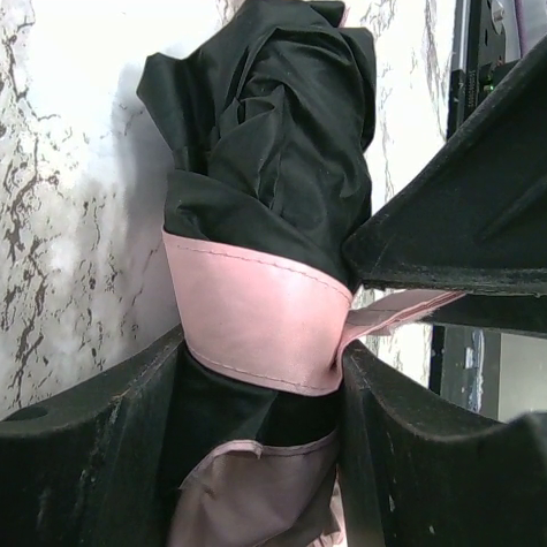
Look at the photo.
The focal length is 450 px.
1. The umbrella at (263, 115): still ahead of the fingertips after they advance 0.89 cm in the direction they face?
Yes
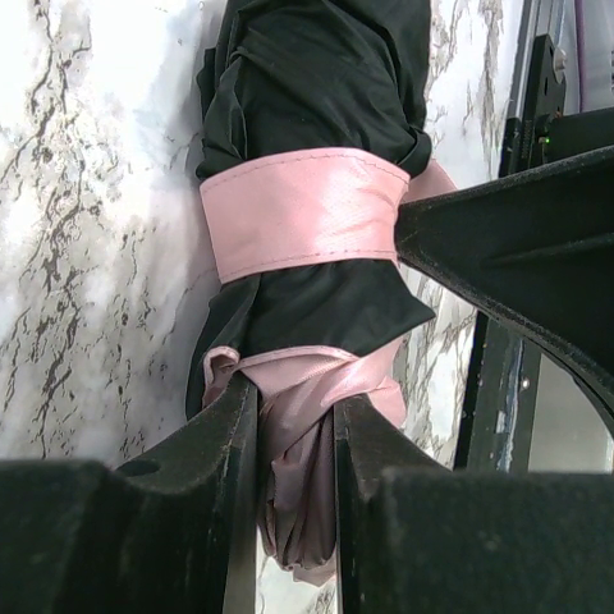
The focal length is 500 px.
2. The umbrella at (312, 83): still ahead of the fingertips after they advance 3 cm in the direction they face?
Yes
